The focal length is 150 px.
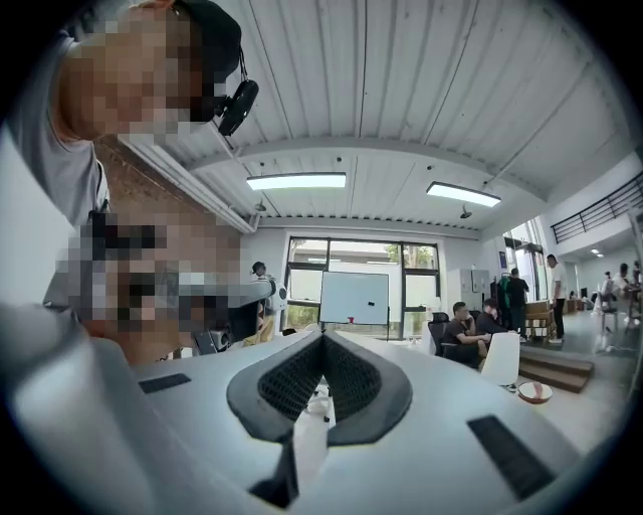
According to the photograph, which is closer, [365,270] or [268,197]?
[268,197]

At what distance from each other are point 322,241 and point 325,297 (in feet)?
4.517

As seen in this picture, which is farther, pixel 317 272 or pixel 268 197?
pixel 317 272

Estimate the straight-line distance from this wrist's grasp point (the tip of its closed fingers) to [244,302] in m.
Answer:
0.123

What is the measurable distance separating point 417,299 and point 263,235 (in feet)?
12.363

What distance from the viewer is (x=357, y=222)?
10.231ft

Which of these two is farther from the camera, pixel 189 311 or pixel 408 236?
pixel 408 236

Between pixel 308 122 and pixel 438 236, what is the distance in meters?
3.460

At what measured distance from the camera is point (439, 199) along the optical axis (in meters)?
2.104

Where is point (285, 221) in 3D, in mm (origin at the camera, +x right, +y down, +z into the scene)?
(-818, -789, 3289)

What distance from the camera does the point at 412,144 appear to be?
4.165 feet

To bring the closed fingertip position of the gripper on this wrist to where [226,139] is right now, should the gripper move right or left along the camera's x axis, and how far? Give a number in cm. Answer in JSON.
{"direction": "left", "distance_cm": 112.9}

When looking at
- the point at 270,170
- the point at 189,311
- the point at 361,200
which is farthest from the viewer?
the point at 361,200

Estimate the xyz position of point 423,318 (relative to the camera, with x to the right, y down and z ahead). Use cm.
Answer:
(222.1, 134.6, 286.7)

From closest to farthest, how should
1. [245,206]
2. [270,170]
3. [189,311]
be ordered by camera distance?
1. [189,311]
2. [270,170]
3. [245,206]

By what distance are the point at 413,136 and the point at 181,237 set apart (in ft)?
10.796

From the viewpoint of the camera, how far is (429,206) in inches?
92.56

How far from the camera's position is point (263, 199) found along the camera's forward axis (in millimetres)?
2655

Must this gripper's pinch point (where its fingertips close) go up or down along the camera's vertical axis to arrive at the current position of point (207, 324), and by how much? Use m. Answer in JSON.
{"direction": "down", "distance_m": 0.041}

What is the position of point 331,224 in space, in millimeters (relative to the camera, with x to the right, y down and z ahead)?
(178, -685, 3166)

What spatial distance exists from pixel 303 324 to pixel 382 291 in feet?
5.915

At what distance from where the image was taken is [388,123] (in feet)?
3.724

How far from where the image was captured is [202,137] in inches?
49.68

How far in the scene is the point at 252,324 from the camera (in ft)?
0.722

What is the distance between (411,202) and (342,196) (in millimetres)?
1223

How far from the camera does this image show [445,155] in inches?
47.66

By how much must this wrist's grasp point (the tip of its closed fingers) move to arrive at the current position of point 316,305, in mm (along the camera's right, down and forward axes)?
(-115, 993, 3120)
